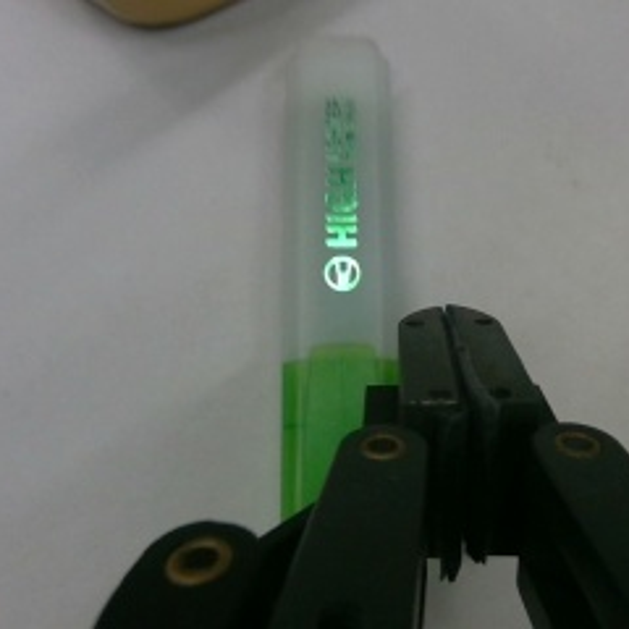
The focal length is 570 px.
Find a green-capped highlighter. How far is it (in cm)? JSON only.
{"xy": [339, 93], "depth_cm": 14.3}
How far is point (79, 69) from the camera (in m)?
0.145
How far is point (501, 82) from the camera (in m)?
0.156
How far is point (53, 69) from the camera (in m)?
0.144
